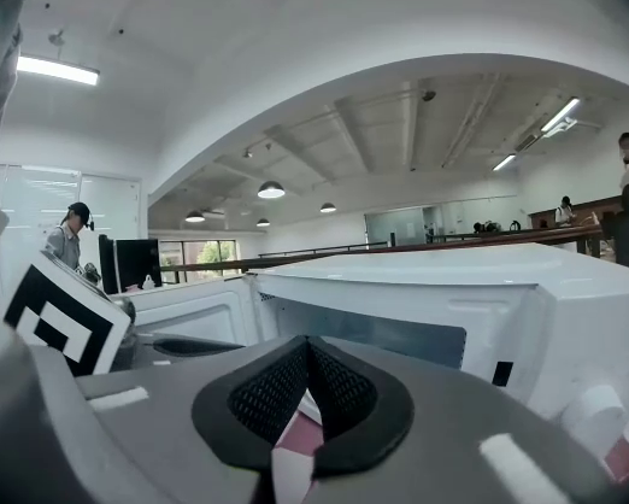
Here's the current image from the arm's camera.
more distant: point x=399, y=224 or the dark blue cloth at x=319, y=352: Not in this picture.
point x=270, y=103 depth: 126 cm.
the microwave at x=465, y=304 depth value: 10 cm.
